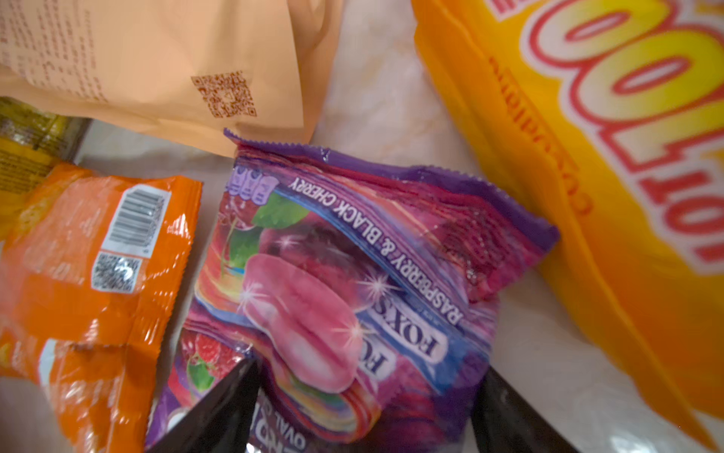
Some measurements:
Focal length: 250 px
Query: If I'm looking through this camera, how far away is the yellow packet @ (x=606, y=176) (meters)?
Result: 0.052 m
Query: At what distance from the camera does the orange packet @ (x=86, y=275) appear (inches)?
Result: 4.5 in
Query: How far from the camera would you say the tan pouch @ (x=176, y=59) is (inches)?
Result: 3.8 in
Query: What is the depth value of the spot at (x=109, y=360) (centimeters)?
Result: 11.0 cm
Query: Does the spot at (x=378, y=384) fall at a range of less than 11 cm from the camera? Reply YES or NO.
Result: YES
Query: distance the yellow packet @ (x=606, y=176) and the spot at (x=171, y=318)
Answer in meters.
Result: 0.183 m
